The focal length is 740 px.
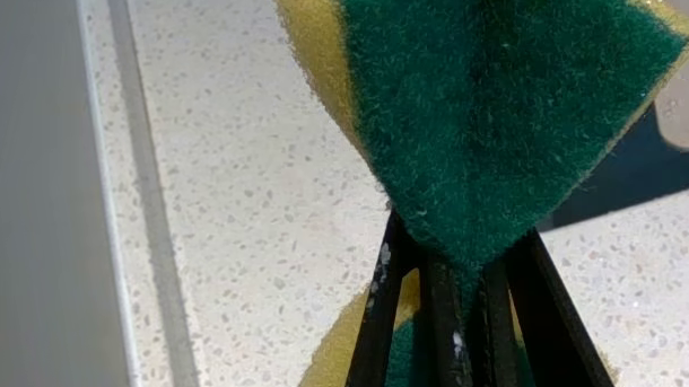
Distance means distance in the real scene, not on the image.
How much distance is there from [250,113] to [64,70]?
97 mm

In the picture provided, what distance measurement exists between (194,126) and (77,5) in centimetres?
8.4

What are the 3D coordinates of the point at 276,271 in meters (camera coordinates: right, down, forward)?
(-0.032, 0.037, 0.349)

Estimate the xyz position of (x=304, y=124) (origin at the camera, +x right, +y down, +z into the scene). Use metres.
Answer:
(-0.020, -0.035, 0.392)

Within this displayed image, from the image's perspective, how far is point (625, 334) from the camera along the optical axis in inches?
12.43

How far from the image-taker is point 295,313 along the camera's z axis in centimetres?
33.7

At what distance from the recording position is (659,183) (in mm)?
355

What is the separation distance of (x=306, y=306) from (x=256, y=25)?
0.181 metres

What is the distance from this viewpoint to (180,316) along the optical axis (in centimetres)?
33.2

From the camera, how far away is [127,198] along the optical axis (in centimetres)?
32.9

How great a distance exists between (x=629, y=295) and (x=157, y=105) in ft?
0.867

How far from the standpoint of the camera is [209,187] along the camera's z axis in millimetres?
379

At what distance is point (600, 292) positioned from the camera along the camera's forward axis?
1.072 feet

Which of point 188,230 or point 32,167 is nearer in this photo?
point 32,167

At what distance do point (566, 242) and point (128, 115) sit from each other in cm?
21.6

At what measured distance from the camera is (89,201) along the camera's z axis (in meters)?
0.310

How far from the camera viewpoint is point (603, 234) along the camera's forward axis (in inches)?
13.43

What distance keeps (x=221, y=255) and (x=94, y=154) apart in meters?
0.074

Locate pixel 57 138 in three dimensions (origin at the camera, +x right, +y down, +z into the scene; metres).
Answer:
(-0.114, -0.021, 0.303)

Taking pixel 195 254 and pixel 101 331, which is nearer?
pixel 101 331
